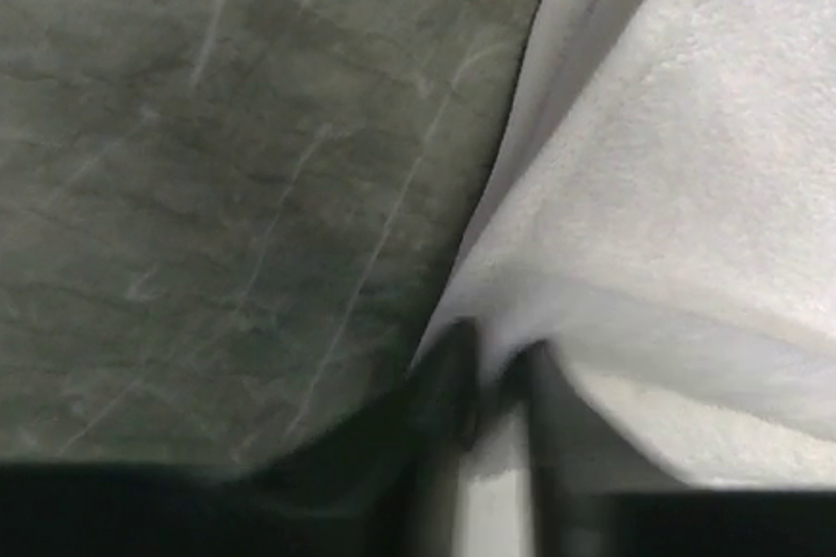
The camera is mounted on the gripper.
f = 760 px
Would you say the white towel at <800, 242> is left or right of the gripper? right
How far ahead of the fingertips is the white towel at <800, 242>, measured along the gripper's pointing direction? 4.4 centimeters
